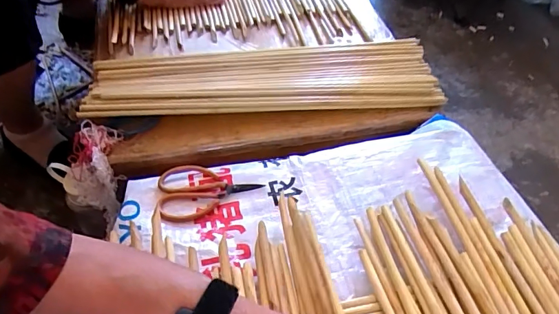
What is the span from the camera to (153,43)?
2.586 feet

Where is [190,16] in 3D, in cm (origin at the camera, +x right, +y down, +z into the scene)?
(-16.9, -26.6, 82.5)

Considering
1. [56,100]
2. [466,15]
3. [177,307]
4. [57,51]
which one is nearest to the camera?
[177,307]

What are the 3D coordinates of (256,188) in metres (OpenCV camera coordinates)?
(-0.027, 0.037, 0.516)

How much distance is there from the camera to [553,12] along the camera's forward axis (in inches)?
47.94

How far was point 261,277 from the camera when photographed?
0.428 m

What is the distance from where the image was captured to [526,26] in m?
1.187

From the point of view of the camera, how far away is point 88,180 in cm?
60.0

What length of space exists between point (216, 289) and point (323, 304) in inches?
5.11

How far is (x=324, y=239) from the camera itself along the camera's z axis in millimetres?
477

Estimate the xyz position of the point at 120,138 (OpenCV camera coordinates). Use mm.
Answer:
(-230, -27, 629)

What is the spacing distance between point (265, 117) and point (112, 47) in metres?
0.320

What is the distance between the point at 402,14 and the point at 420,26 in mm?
90

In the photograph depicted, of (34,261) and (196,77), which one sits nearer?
(34,261)

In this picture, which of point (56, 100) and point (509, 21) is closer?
point (56, 100)

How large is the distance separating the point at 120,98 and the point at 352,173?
35.2cm

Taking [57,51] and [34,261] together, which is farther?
[57,51]

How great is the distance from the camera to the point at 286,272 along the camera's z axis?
1.485 ft

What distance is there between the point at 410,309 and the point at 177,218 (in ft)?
0.860

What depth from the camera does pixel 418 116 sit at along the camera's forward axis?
0.679 meters

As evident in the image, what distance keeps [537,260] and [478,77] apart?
0.756 meters

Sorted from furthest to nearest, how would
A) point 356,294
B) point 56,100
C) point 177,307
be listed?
1. point 56,100
2. point 356,294
3. point 177,307

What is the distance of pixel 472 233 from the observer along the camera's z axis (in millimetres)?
455
